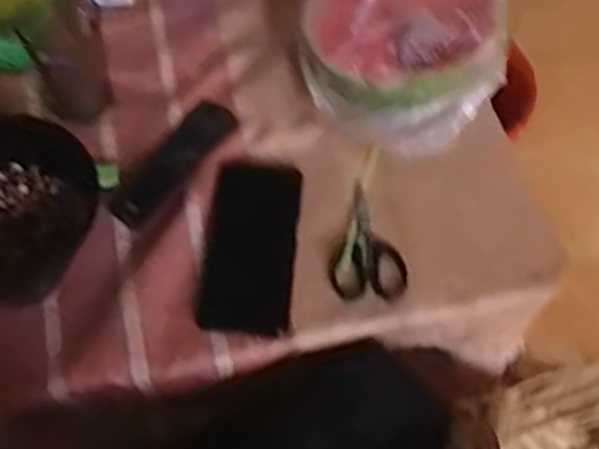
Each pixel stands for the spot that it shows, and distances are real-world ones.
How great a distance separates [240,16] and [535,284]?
0.40 metres

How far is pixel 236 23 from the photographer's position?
783mm

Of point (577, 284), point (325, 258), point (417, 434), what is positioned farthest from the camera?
point (577, 284)

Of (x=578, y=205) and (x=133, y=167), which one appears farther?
(x=578, y=205)

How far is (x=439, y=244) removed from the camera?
66.8 cm

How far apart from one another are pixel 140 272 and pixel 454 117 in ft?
0.99

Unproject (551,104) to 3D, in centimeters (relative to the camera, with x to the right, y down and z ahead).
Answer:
(44.4, -21.3, 135.6)

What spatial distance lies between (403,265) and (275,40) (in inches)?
10.75

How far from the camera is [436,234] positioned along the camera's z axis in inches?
26.48

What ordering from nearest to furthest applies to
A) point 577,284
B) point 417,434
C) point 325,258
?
point 417,434, point 325,258, point 577,284

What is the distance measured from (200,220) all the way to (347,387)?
0.632 ft

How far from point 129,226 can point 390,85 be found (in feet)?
0.84

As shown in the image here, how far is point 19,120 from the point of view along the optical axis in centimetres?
65.5

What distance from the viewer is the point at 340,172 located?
0.70m

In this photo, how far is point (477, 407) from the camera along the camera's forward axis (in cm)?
65.2

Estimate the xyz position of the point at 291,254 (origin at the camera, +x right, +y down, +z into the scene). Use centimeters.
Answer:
(-0.7, 2.6, 66.3)

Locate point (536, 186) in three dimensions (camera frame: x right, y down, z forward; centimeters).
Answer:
(39.3, -6.4, 127.5)

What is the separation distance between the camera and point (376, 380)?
614mm

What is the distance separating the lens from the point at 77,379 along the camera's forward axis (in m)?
0.60

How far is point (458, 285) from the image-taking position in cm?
65.0

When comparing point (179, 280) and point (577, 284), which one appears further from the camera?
point (577, 284)

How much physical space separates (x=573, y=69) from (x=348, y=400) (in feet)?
3.22
